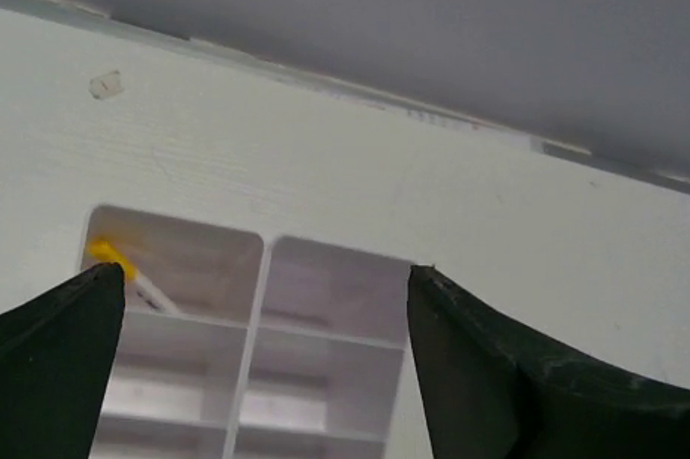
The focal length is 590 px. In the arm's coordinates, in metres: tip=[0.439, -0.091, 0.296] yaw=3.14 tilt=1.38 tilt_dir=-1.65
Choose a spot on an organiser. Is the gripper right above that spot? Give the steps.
Organiser: pixel (297, 310)
Spot straight below the gripper: (131, 420)
Error right in the image ~ 0.101 m
Error up in the image ~ 0.074 m
Image right, in the arm's axes = (cos(yaw), sin(yaw)) = (cos(3.14), sin(3.14)) = (-1.000, 0.002)
Image up, in the arm's axes = (-sin(yaw), cos(yaw)) = (-0.002, -1.000)
Move = error right * image right + error up * image up = 0.101 * (-1.000, 0.002) + 0.074 * (-0.002, -1.000) = (-0.101, -0.074) m
New position = tip + move = (0.439, -0.091) + (-0.101, -0.074) = (0.338, -0.165) m
Distance to move = sqrt((-0.101)**2 + (-0.074)**2) = 0.125 m
Lined up (within 0.02 m)? 0.125 >= 0.02, so no
